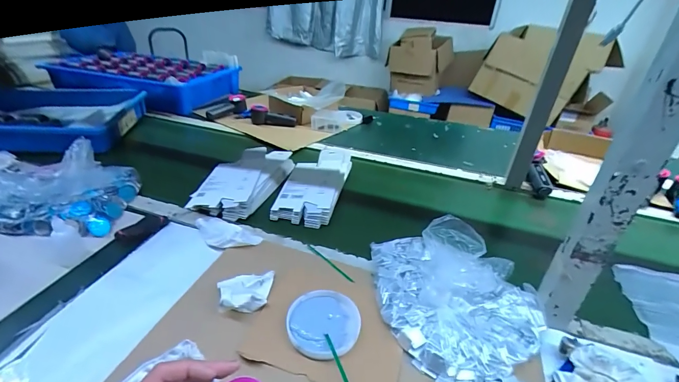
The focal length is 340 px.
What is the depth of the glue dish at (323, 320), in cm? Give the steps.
Edges: (285, 325), (361, 325)
Real size ≈ 10.6 cm
Size in pixels = 361 − 285 = 76 px
Distance from the camera = focal length × real size ÷ size in pixels = 340 × 10.6 ÷ 76 = 47.4 cm
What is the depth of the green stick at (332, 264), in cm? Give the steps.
Edges: (307, 244), (354, 282)
Real size ≈ 10.5 cm
Size in pixels = √((354 − 307)² + (282 − 244)²) = 60 px
Distance from the camera = focal length × real size ÷ size in pixels = 340 × 10.5 ÷ 60 = 59.5 cm
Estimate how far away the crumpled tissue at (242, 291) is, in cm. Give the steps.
Edges: (217, 288), (274, 279)
Real size ≈ 8.6 cm
Size in pixels = √((274 − 217)² + (288 − 279)²) = 58 px
Distance from the camera = focal length × real size ÷ size in pixels = 340 × 8.6 ÷ 58 = 50.4 cm
